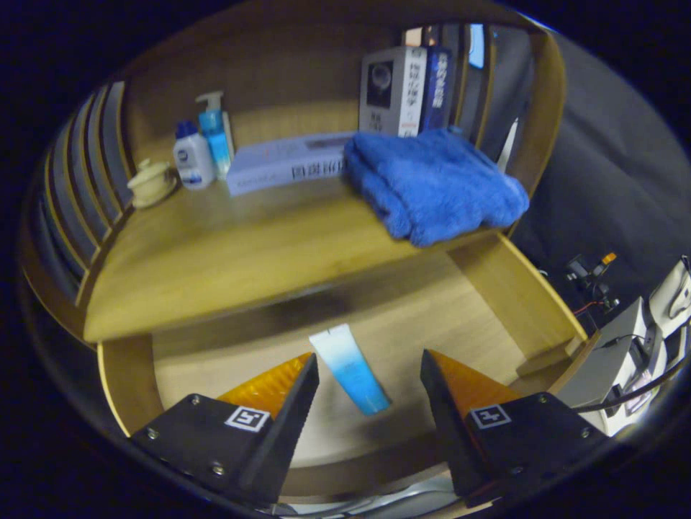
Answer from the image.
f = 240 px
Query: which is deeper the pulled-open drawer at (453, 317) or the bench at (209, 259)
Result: pulled-open drawer
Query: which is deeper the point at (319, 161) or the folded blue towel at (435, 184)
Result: point at (319, 161)
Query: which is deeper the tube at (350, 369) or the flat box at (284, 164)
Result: flat box
